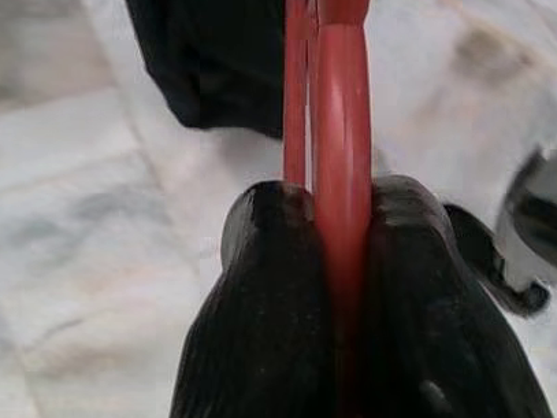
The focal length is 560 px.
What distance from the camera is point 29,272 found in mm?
797

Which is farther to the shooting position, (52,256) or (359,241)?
(52,256)

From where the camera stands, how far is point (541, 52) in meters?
0.839

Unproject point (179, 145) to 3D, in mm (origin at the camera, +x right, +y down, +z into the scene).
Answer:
(-145, -94, 820)

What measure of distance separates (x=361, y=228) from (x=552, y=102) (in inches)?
34.13

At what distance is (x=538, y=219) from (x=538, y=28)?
1.811 ft

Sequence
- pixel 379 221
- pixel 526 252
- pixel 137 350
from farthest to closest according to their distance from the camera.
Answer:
pixel 137 350 → pixel 526 252 → pixel 379 221

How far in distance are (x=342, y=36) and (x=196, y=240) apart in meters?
0.724

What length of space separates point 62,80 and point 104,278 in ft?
1.031

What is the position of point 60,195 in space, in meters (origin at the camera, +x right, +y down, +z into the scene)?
(-0.316, -0.021, 0.815)

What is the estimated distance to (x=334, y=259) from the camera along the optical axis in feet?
0.261

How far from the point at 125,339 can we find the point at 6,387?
0.558 ft

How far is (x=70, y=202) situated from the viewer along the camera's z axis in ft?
2.663

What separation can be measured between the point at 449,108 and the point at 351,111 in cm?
79.1

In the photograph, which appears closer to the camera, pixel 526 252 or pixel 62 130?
pixel 526 252

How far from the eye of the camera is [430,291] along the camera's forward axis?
0.207 ft

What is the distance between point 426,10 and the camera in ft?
2.763

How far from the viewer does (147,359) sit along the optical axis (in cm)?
77.2

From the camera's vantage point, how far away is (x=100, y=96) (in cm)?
84.0

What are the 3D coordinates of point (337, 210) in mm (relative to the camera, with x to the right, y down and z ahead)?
(9, 0, 81)

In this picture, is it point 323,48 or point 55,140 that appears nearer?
point 323,48

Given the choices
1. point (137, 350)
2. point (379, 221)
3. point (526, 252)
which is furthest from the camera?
point (137, 350)

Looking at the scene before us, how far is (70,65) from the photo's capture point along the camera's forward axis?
0.851 meters
